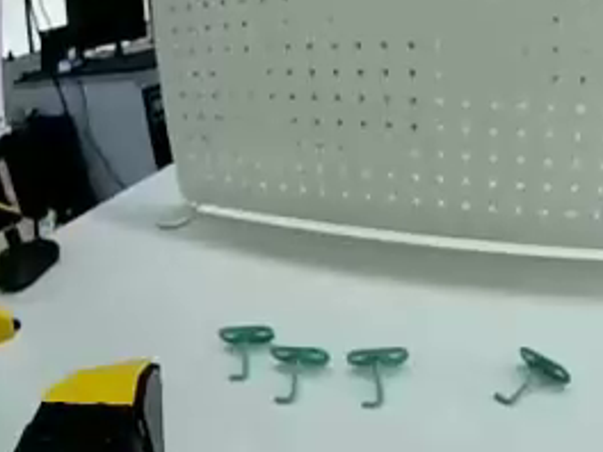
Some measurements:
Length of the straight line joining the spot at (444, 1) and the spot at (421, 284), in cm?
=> 25.4 centimeters.
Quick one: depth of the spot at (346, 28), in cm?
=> 42.1 centimeters.
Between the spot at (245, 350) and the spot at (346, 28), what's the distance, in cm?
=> 29.8 centimeters.
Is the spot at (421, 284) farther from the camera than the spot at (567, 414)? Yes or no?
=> Yes.
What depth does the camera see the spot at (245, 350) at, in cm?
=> 38.1 centimeters.
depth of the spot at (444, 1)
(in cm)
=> 36.6 centimeters.
